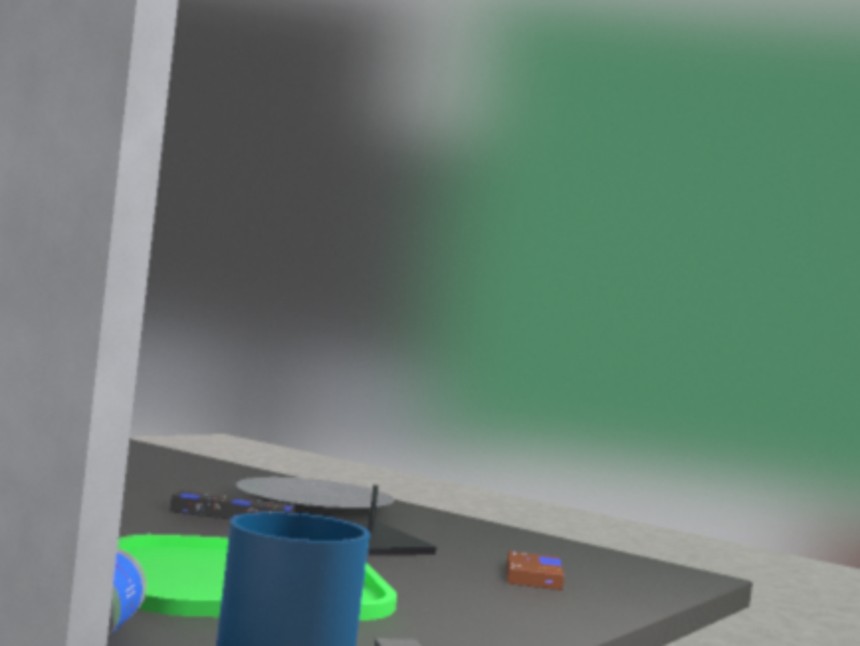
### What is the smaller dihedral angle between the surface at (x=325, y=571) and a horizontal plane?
About 90°

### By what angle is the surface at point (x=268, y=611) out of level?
About 90°

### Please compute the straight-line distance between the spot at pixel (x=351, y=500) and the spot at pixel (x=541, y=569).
About 38.9 cm

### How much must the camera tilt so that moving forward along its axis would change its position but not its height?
About 0°

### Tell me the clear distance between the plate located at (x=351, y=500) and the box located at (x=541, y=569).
About 21.3 cm

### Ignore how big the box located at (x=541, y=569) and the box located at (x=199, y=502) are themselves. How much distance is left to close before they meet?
About 24.0 cm

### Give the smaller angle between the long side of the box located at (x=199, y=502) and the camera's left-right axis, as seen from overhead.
About 3°

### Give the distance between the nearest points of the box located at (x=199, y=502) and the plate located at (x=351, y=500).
About 2.2 cm

